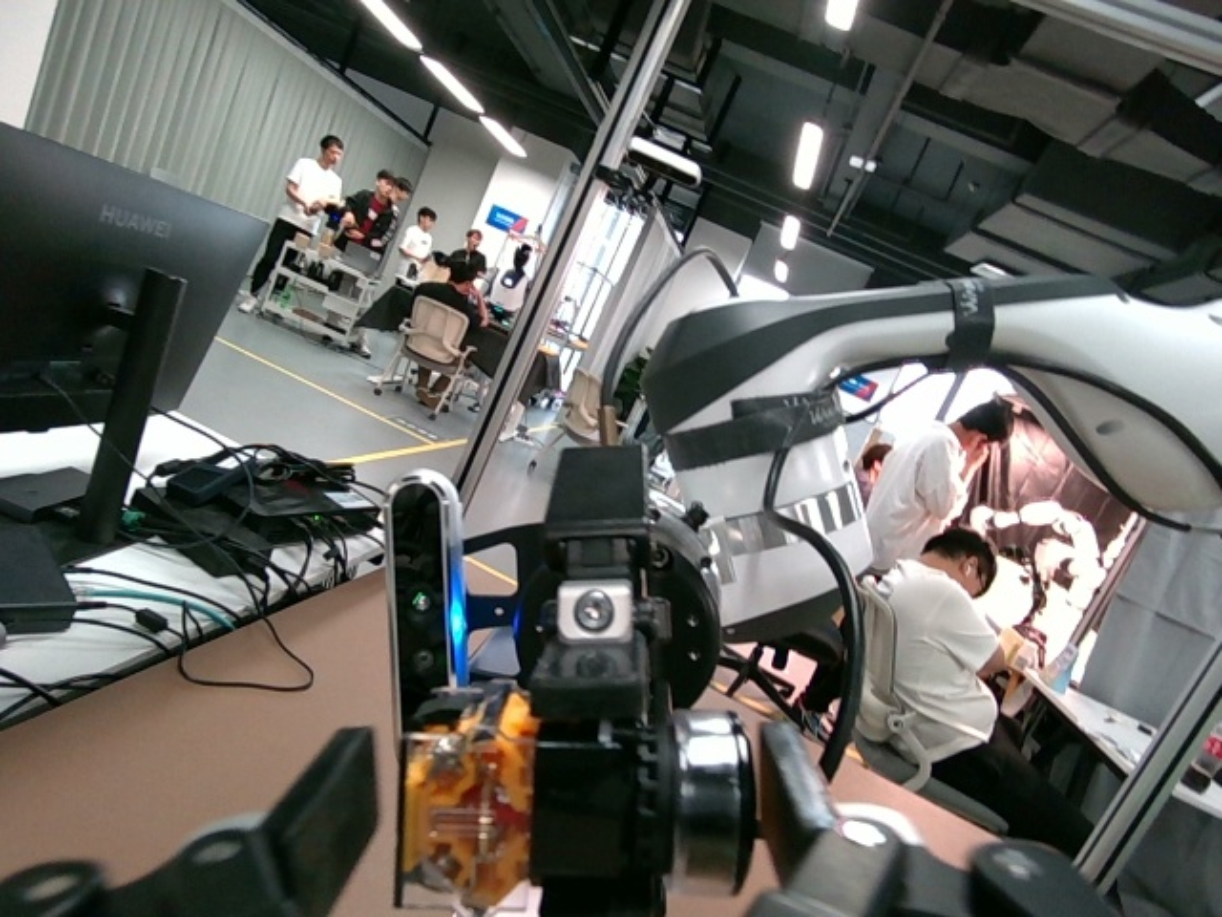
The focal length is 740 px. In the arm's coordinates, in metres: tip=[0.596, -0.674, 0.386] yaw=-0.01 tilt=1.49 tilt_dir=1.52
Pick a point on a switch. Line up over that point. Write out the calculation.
Switch: pixel (464, 801)
Where the gripper would land: (571, 746)
Offset right in the picture ~ -0.018 m
Offset up in the picture ~ -0.018 m
Picture right, in the arm's axes = (cos(yaw), sin(yaw)) = (cos(-0.01), sin(-0.01)) = (1.000, -0.010)
Picture up, in the arm's axes = (-sin(yaw), cos(yaw)) = (0.010, 1.000)
Move = offset right * picture right + offset up * picture up = -0.018 * (1.000, -0.010) + (-0.018) * (0.010, 1.000) = (-0.018, -0.018) m
New position = tip + move = (0.596, -0.674) + (-0.018, -0.018) = (0.578, -0.692) m
Distance to move = sqrt((-0.018)**2 + (-0.018)**2) = 0.025 m
Already lined up (within 0.02 m)? 0.025 >= 0.02, so no
